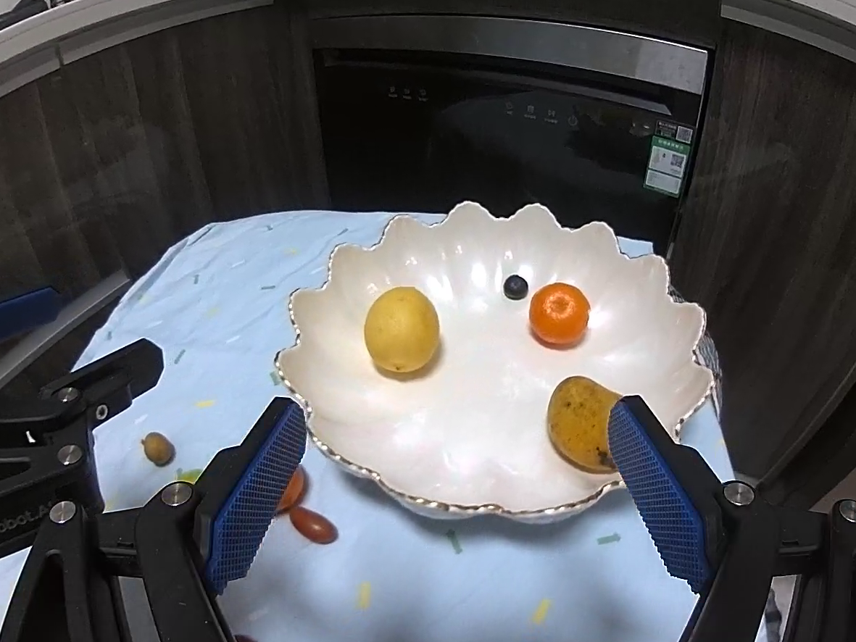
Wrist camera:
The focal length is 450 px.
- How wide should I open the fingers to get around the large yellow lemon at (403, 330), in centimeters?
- The large yellow lemon at (403, 330): about 5.4 cm.
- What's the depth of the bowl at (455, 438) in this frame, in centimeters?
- Roughly 27.9 cm.
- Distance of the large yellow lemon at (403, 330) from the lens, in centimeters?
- 30.6 cm, roughly.
